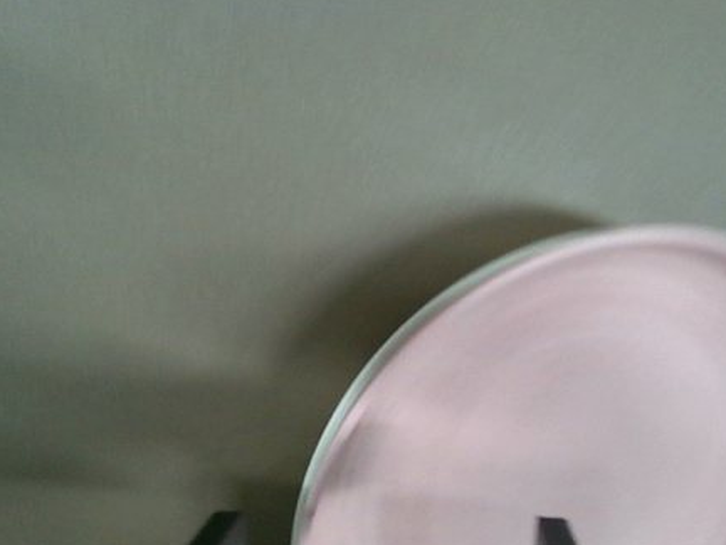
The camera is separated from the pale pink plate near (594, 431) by 21.1 centimetres.
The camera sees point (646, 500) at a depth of 22.1 centimetres.
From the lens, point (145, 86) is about 17.9 centimetres away.
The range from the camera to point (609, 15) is 20.1 centimetres.
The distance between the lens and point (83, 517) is 19.6 centimetres.
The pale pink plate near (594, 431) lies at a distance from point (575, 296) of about 5.1 centimetres.
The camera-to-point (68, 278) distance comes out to 18.3 centimetres.
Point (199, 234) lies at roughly 18.8 centimetres from the camera.
